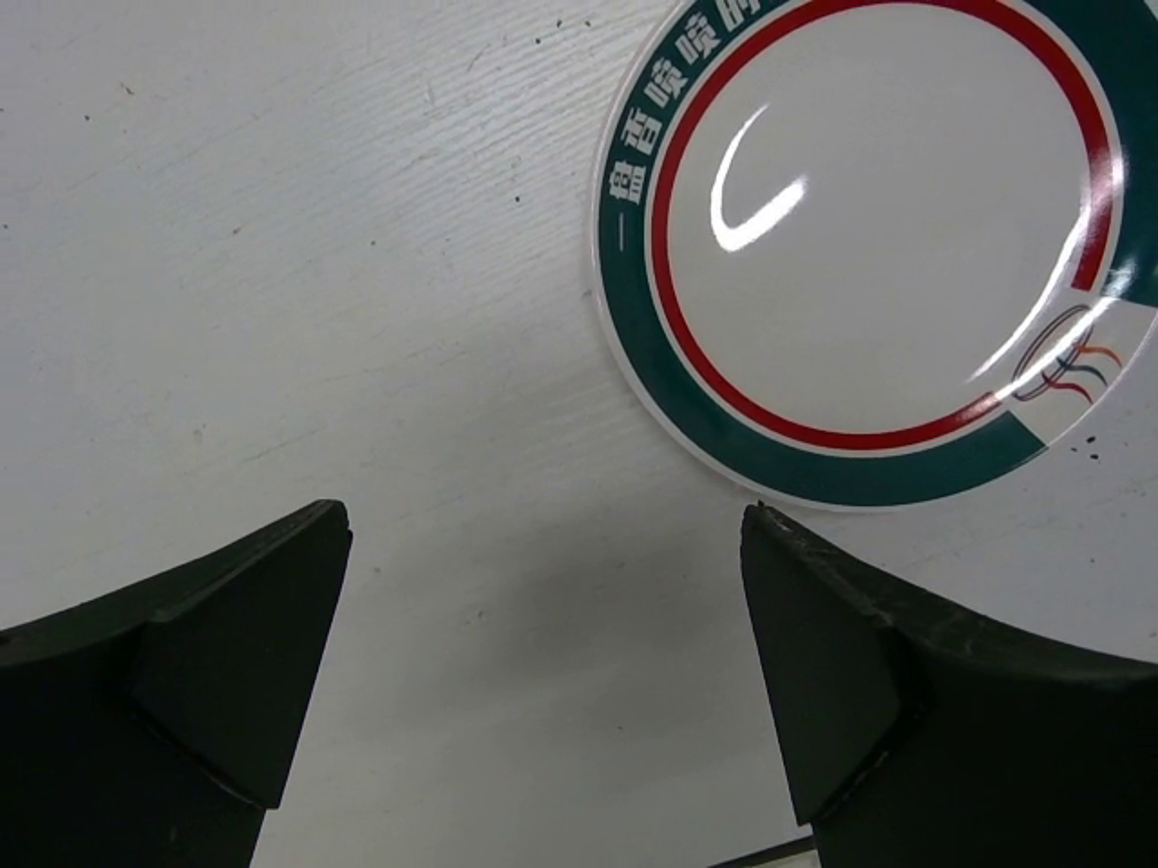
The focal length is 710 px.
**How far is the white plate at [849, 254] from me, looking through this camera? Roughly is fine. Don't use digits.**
two hundred twenty-nine millimetres

